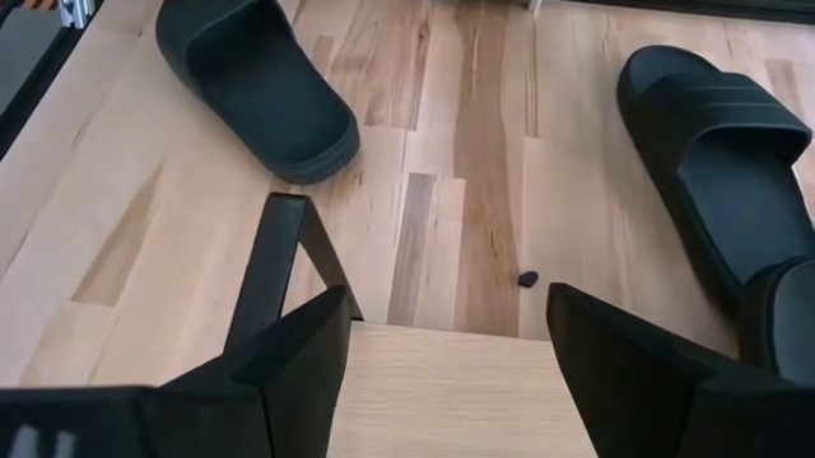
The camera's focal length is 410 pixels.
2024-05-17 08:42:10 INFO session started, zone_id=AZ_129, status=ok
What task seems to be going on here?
Possibly tidying up slides

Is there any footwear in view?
Yes, there is.

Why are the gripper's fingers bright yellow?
The gripper's fingers are not yellow; they are black.

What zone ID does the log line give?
AZ_129

